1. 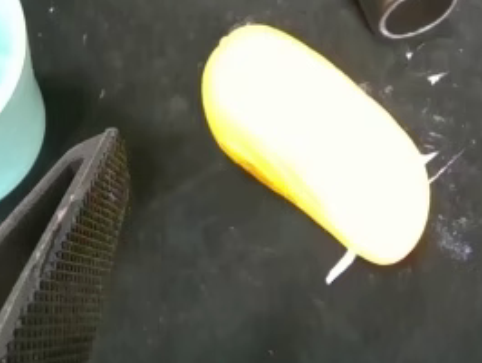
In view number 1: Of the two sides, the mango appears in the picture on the right.
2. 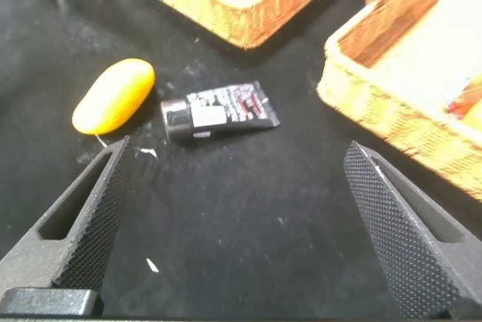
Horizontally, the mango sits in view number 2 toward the left.
